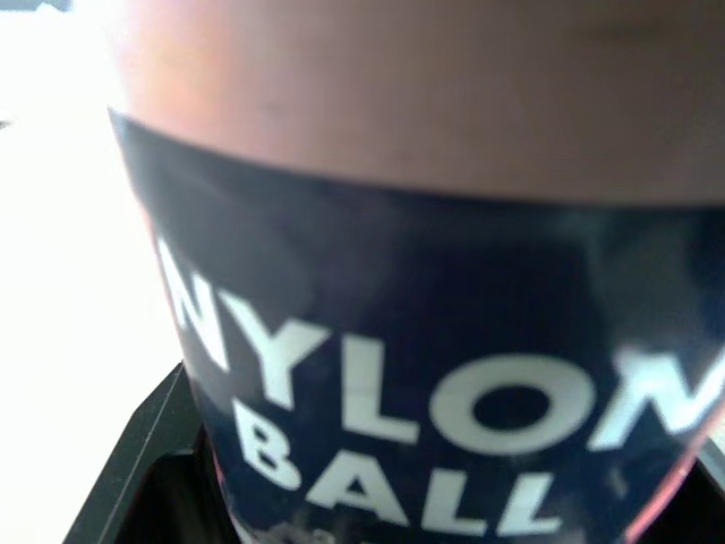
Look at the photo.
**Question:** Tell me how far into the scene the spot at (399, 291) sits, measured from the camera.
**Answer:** 4.4 cm

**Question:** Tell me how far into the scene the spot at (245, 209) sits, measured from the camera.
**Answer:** 4.4 cm

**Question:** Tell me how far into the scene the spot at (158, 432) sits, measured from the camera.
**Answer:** 6.2 cm

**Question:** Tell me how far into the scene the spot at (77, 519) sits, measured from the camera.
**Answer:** 5.4 cm

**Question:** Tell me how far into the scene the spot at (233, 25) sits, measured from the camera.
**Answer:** 3.8 cm

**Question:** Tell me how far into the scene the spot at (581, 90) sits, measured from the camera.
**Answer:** 3.6 cm

